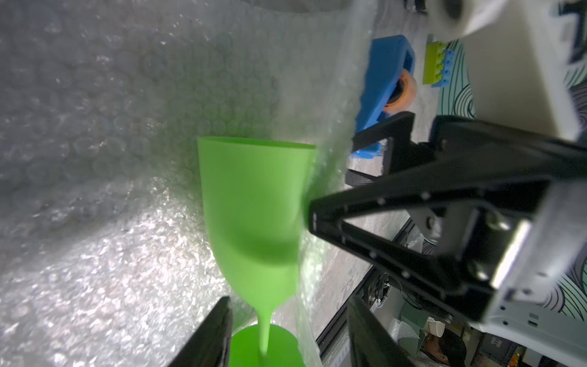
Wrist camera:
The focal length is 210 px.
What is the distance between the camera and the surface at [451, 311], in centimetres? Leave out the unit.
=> 8.9
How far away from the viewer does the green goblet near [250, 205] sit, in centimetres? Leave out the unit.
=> 9.7
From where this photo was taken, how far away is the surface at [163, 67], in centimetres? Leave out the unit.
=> 11.4
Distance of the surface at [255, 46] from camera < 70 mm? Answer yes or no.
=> no
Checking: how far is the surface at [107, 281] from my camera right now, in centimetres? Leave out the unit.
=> 11.6
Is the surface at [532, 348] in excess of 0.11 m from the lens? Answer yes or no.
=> yes
